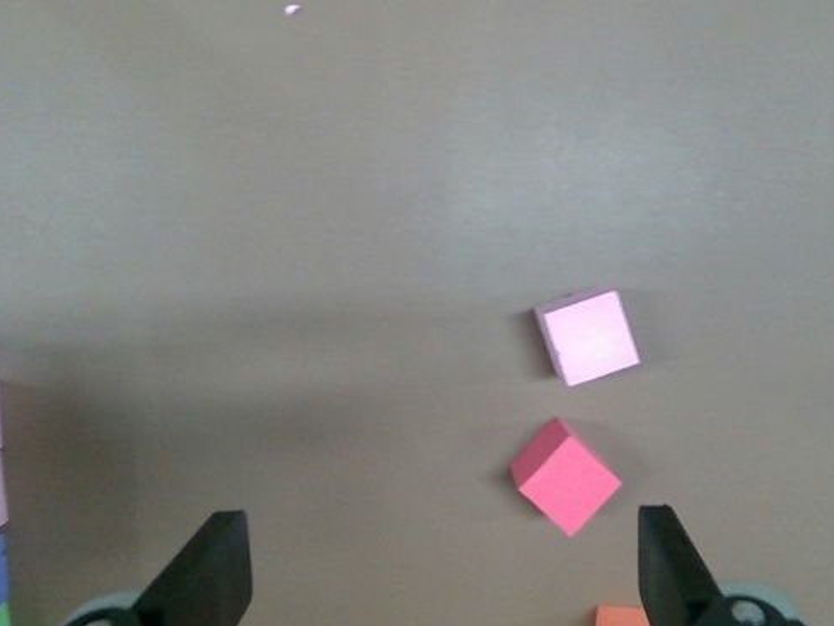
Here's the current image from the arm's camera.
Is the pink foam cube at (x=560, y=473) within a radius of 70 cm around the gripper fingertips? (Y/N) Y.
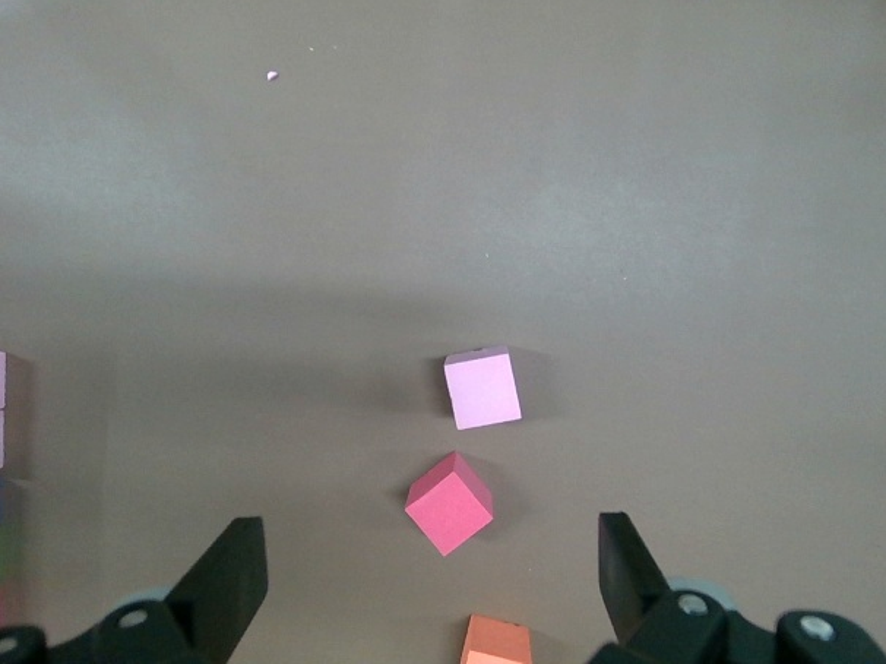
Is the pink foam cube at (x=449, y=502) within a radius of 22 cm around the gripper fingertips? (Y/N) N.
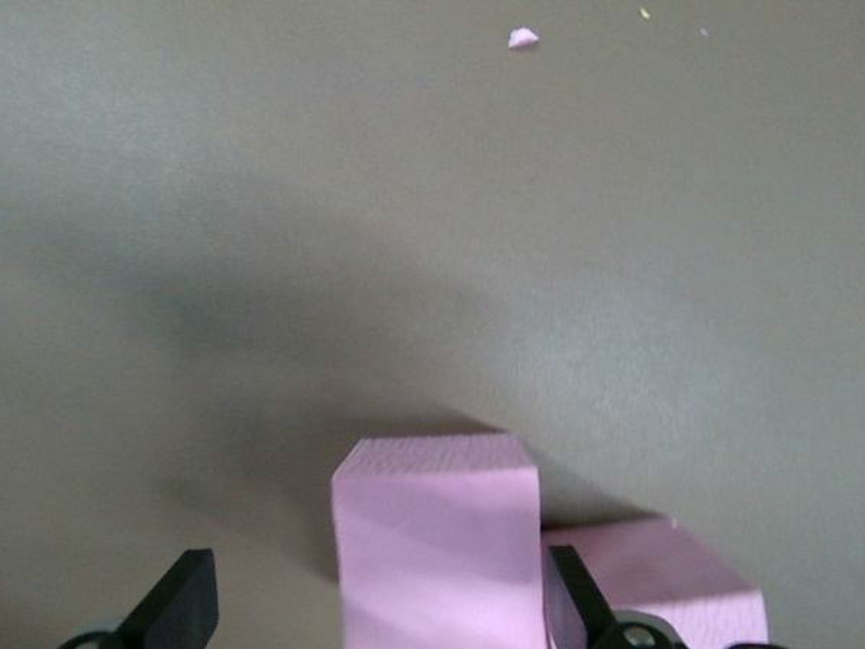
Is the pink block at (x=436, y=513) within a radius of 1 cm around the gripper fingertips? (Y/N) N.
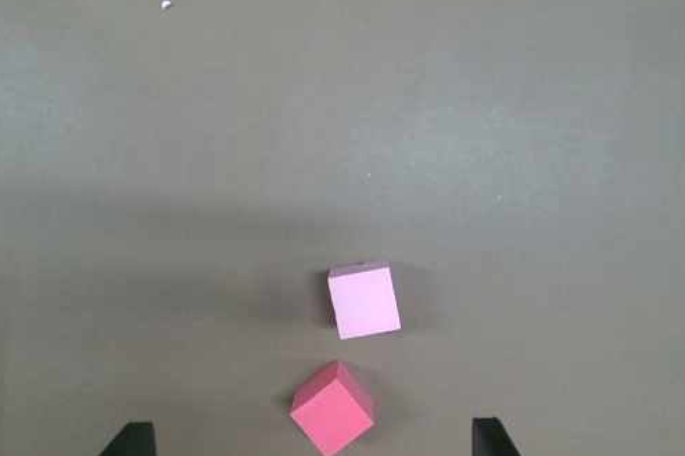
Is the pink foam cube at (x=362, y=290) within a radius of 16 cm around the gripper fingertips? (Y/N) N.
